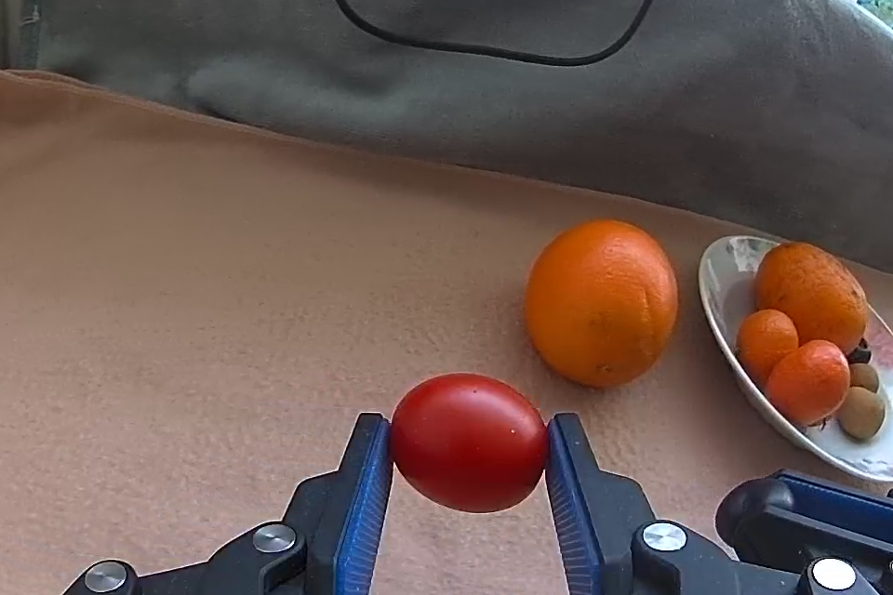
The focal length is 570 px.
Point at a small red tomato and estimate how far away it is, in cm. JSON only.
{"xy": [467, 438], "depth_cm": 10.7}
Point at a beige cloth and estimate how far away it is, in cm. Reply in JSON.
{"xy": [110, 321], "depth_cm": 18.8}
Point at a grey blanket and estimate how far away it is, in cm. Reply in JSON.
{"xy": [761, 102], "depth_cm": 28.6}
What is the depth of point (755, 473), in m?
0.23
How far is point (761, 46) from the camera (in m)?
0.26
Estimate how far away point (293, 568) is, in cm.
7.5
